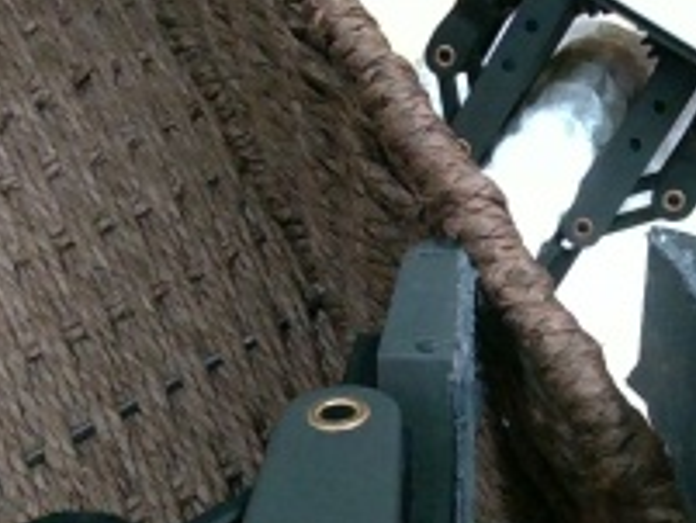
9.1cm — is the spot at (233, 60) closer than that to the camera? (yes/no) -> no
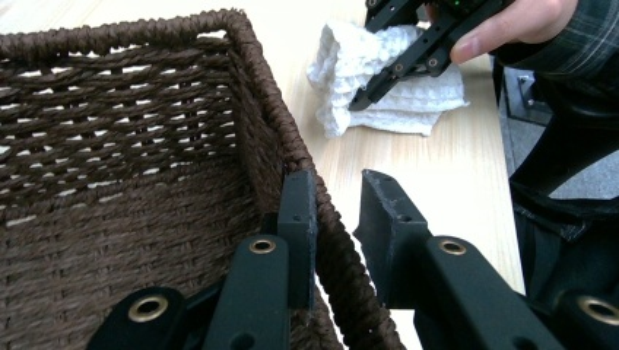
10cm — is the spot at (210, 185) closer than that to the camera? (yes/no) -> no
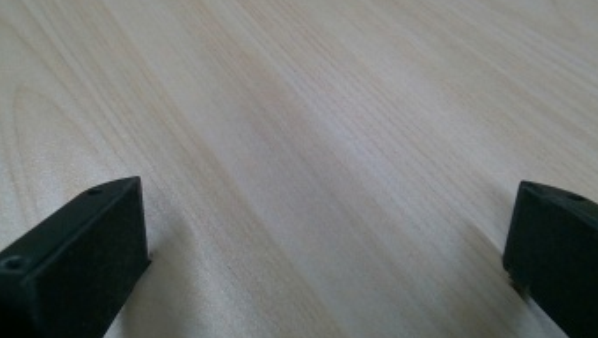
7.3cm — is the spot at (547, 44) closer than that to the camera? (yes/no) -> no
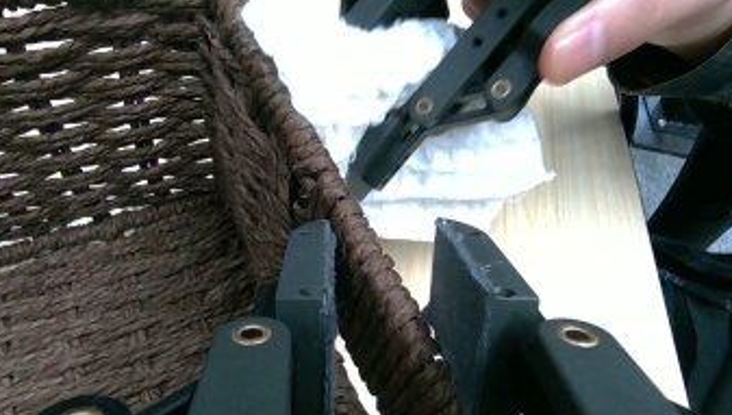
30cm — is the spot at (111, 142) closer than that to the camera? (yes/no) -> yes
